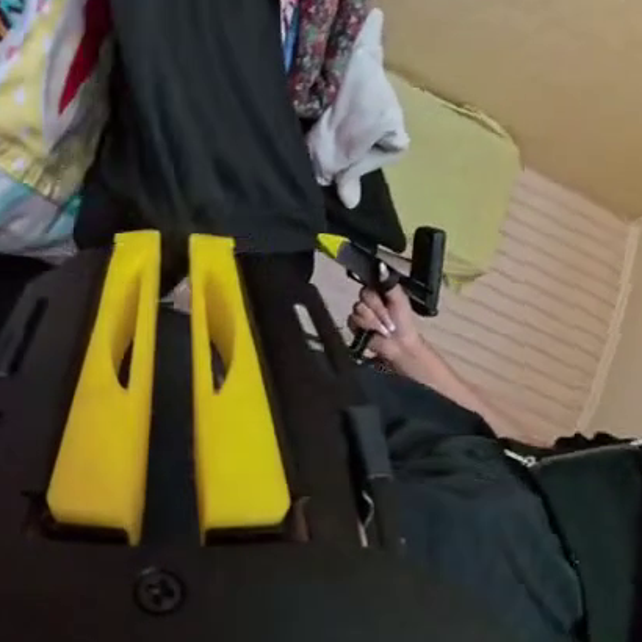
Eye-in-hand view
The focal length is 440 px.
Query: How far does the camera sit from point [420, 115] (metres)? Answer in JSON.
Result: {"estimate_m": 2.38}
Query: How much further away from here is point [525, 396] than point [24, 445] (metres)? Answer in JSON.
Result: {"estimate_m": 3.01}
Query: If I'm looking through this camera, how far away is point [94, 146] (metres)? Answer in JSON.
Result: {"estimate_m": 0.24}
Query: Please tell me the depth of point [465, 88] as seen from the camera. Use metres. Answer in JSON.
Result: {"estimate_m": 2.29}
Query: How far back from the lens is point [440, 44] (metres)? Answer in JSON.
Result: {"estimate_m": 1.98}
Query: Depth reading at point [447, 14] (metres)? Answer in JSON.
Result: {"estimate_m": 1.75}
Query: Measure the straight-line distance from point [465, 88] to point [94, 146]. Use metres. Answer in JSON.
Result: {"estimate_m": 2.56}
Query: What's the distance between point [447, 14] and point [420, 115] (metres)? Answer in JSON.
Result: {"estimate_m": 0.67}
